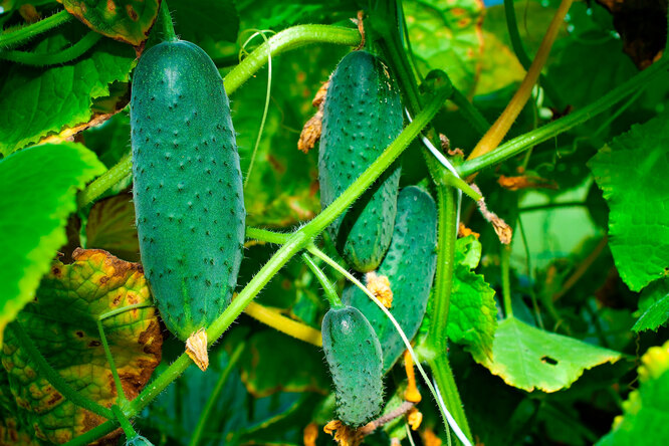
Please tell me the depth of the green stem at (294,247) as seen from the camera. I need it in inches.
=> 13.5 inches
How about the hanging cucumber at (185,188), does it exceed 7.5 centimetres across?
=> no
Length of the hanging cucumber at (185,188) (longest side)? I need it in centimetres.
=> 11.1 centimetres
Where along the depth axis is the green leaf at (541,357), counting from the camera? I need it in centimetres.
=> 42.4 centimetres
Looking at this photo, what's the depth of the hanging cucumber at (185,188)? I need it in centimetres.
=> 31.7 centimetres
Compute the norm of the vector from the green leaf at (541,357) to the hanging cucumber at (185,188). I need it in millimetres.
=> 192 millimetres
